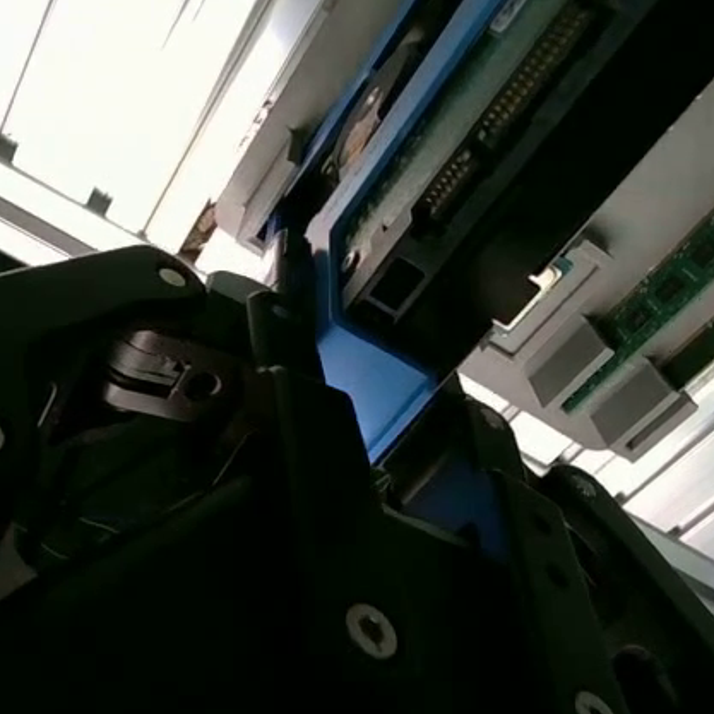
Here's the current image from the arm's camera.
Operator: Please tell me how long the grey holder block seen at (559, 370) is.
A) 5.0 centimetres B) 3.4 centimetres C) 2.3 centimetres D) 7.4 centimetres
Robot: B
